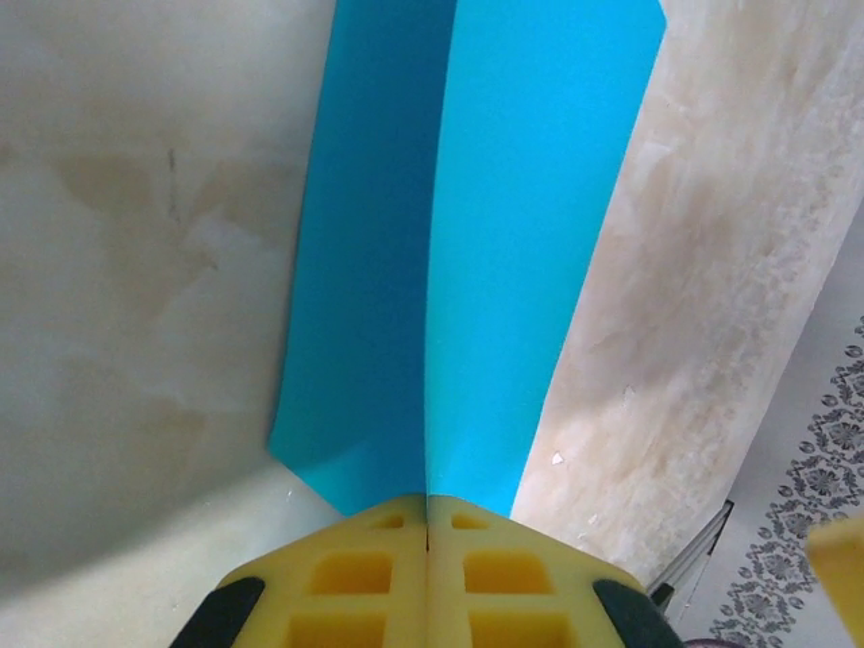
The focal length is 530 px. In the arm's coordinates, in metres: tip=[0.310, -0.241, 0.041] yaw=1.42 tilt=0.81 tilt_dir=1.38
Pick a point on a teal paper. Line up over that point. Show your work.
Teal paper: pixel (532, 93)
Where the gripper would land: (335, 452)
Error right in the picture ≈ 0.044 m
Error up in the picture ≈ 0.066 m
Picture right, in the arm's axes = (cos(yaw), sin(yaw)) = (cos(1.42), sin(1.42)) = (0.150, 0.989)
Picture up, in the arm's axes = (-sin(yaw), cos(yaw)) = (-0.989, 0.150)
Move = error right × picture right + error up × picture up = 0.044 × (0.150, 0.989) + 0.066 × (-0.989, 0.150) = (-0.059, 0.053) m
New position = tip + move = (0.310, -0.241) + (-0.059, 0.053) = (0.251, -0.188) m
Distance to move = √((-0.059)² + 0.053²) = 0.079 m
Already lined up (within 0.02 m)? 0.079 ≥ 0.02, so no
